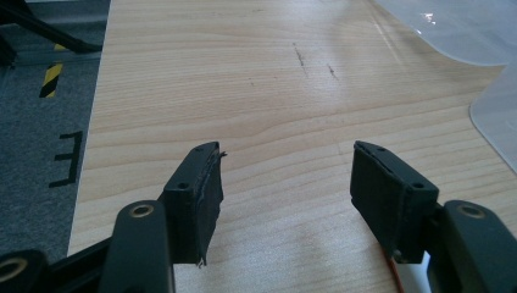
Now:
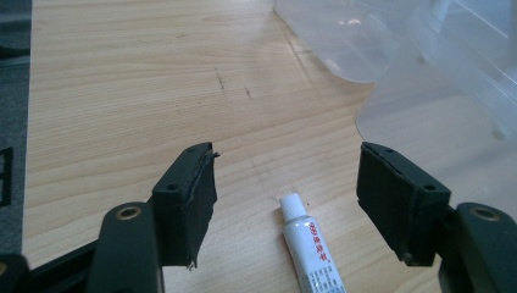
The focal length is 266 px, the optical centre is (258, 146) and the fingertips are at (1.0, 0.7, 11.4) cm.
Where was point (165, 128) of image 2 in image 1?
[236, 101]
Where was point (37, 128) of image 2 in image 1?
[103, 90]
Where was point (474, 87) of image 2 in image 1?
out of view
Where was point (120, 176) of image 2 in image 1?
[183, 147]
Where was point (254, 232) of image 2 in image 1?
[342, 235]
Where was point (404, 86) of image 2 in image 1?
out of view
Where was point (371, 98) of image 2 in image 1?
[490, 88]
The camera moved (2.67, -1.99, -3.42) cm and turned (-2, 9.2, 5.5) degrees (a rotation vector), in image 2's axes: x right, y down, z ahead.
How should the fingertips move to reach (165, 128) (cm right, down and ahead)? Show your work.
In image 1: (236, 101)
Lens distortion: small
Corrected for the turn = (236, 101) rotated by (2, -9.2, -5.5) degrees = (187, 94)
Disparity in y = 94 - 128 = -34 px
Pixels from centre = 94 - 146 = -52 px
Depth = (focal length * move down - pixels from centre * move ahead) / disparity = (266 * (-1.99) - (-52) * (-3.42)) / (-34) = (-529.34 - 177.84) / (-34) = -707.18 / (-34) = 20.8 cm
Right of the camera = (x - centre x) * depth / focal length = (165 - 258) * 20.8 / 266 = -7.3 cm
Down from the camera = (y - centre y) * depth / focal length = (128 - 146) * 20.8 / 266 = -1.4 cm
Offset = (right, down, depth) - fingertips = (-7.3, -1.4, 20.8) - (1.0, 0.7, 11.4) = (-8.3, -2.1, 9.4) cm
Between the fingers? no
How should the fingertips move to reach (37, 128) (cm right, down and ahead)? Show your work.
In image 1: (103, 90)
Lens distortion: small
Corrected for the turn = (103, 90) rotated by (2, -9.2, -5.5) degrees = (32, 92)
Disparity in y = 92 - 128 = -36 px
Pixels from centre = 92 - 146 = -54 px
Depth = (focal length * move down - pixels from centre * move ahead) / disparity = (266 * (-1.99) - (-54) * (-3.42)) / (-36) = (-529.34 - 184.68) / (-36) = -714.02 / (-36) = 19.8 cm
Right of the camera: about -16.7 cm
Down from the camera: about -1.4 cm
Offset = (right, down, depth) - fingertips = (-16.7, -1.4, 19.8) - (1.0, 0.7, 11.4) = (-17.7, -2.1, 8.4) cm
Between the fingers? no
